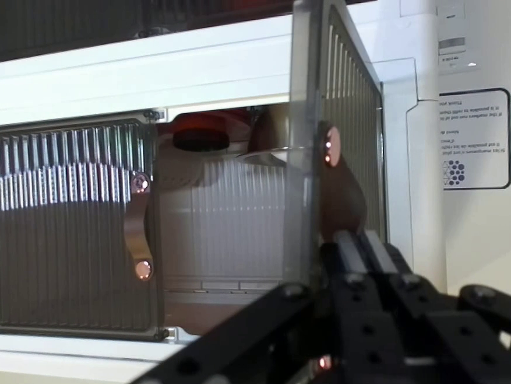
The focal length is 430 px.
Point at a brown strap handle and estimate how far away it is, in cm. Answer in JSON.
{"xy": [134, 225], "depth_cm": 36.4}
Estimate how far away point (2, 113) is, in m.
0.417
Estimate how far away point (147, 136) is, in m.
0.370
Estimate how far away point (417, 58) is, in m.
0.284
